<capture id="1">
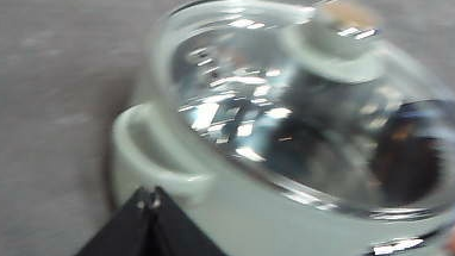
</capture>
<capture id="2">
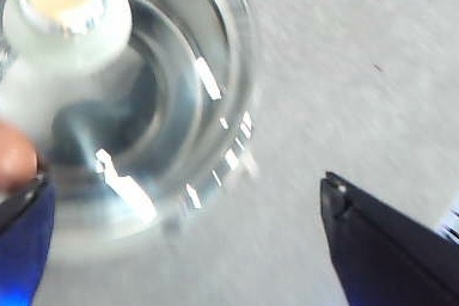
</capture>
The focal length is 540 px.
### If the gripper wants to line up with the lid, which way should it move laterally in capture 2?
Left

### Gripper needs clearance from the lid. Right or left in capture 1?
Left

